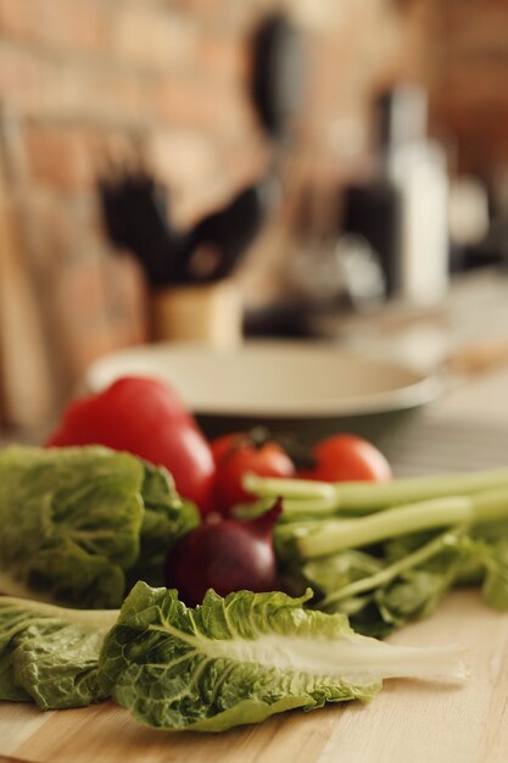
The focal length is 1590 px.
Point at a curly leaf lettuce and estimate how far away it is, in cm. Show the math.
Location: (245, 660)
Endpoints: (102, 660), (461, 660)
Apparent span = 461 - 102 = 359 px
Real span ≈ 18.7 cm
Distance = focal length × real span / apparent span = 1590 × 18.7 / 359 = 82.8 cm
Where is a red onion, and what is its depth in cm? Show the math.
Location: (224, 557)
Endpoints: (166, 580), (271, 539)
Apparent span = √((271 - 166)² + (580 - 539)²) = 113 px
Real span ≈ 6.3 cm
Distance = focal length × real span / apparent span = 1590 × 6.3 / 113 = 88.6 cm
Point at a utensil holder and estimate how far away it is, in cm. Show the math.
Location: (199, 313)
Endpoints: (151, 315), (241, 313)
Apparent span = √((241 - 151)² + (315 - 313)²) = 90 px
Real span ≈ 9.4 cm
Distance = focal length × real span / apparent span = 1590 × 9.4 / 90 = 166.1 cm
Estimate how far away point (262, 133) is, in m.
2.268
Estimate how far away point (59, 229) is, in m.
1.656
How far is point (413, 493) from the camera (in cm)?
100.7
